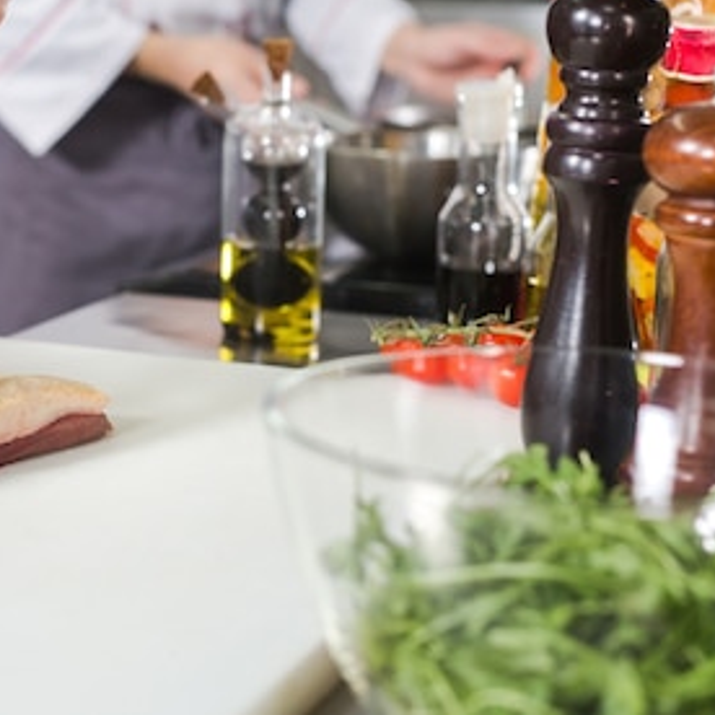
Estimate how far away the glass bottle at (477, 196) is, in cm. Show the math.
Edges: (482, 79), (482, 319)
Physical size: about 14.5 cm
Apparent size = 319 - 79 = 240 px
Focal length: about 2000 px
Depth = focal length * physical size / apparent size = 2000 * 14.5 / 240 = 120.8 cm
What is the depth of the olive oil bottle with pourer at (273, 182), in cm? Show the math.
Edges: (281, 38), (265, 362)
Physical size: about 20.6 cm
Apparent size = sqrt((281 - 265)^2 + (362 - 38)^2) = 324 px
Depth = focal length * physical size / apparent size = 2000 * 20.6 / 324 = 127.2 cm
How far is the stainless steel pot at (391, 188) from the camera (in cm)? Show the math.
Edges: (391, 132), (392, 264)
Physical size: about 9.6 cm
Apparent size = sqrt((392 - 391)^2 + (264 - 132)^2) = 132 px
Depth = focal length * physical size / apparent size = 2000 * 9.6 / 132 = 145.5 cm
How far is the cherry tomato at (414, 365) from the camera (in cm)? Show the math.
Edges: (380, 349), (448, 370)
Physical size: about 2.3 cm
Apparent size = sqrt((448 - 380)^2 + (370 - 349)^2) = 71 px
Depth = focal length * physical size / apparent size = 2000 * 2.3 / 71 = 64.8 cm
